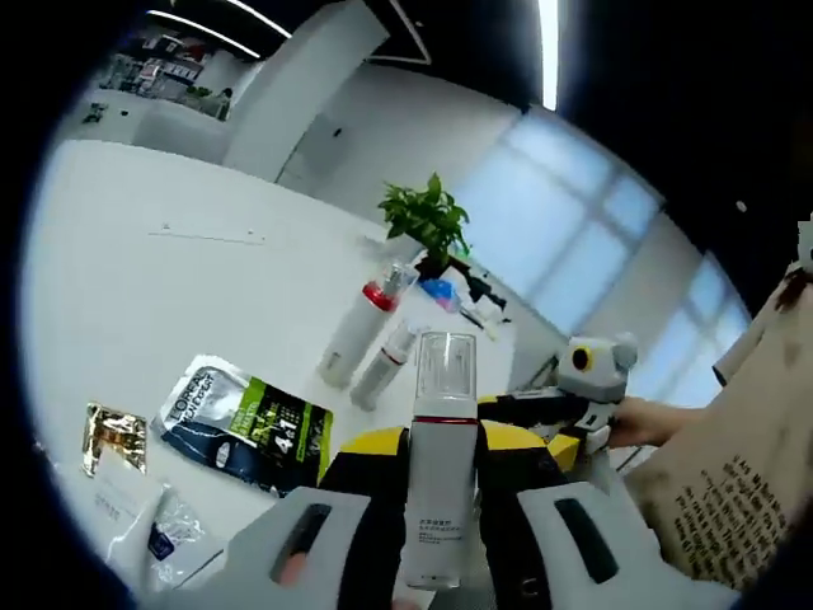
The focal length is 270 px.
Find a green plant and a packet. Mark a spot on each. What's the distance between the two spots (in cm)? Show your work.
Green plant: pixel (427, 215), depth ≈ 95.8 cm
Packet: pixel (235, 425), depth ≈ 16.7 cm
Gap in the image plane ≈ 47.9 cm
Depth gap = 95.8 − 16.7 = 79.1 cm
Straight-line distance = √(gap in the image plane² + depth gap²) = √(47.9² + 79.1²) = 92.5 cm
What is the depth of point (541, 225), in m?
2.07
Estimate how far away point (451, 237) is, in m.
1.01
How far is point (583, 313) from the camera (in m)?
2.03
